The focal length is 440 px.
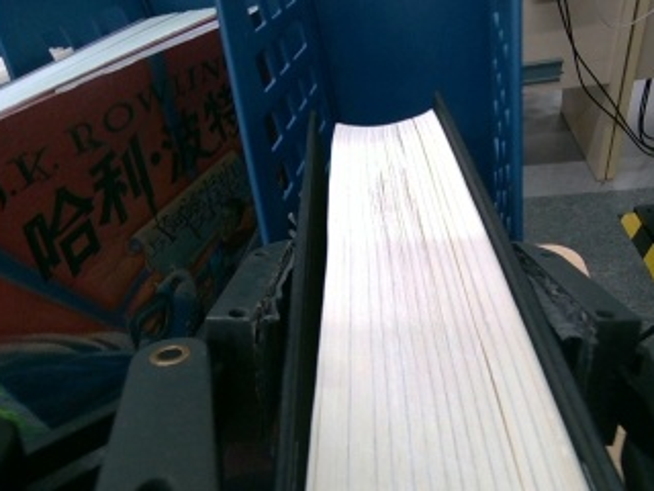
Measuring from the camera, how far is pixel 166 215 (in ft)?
0.592

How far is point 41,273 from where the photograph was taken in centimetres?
13.4

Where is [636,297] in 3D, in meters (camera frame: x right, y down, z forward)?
(0.756, 0.128, 1.022)

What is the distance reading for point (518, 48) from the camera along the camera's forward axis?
0.375ft

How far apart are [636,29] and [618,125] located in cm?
28.3

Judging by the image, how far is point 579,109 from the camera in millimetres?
1512

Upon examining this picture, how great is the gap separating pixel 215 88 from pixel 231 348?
5.80 inches

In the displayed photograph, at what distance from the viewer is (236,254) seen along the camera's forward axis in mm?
231

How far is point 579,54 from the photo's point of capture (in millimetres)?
1164

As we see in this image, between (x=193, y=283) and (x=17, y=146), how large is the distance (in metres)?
0.092

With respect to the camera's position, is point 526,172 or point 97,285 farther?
point 526,172

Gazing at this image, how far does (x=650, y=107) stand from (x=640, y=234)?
47.1 cm

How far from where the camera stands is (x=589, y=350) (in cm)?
6.8

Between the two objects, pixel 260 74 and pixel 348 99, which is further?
pixel 348 99

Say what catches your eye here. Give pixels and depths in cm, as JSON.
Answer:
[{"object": "red-covered book", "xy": [103, 215], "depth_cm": 15.3}, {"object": "blue slot wall", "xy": [389, 93], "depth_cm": 22.5}]

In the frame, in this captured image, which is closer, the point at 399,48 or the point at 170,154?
the point at 170,154

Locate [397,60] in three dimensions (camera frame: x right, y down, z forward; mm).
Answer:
(35, -90, 214)

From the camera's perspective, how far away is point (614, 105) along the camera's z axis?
1235mm
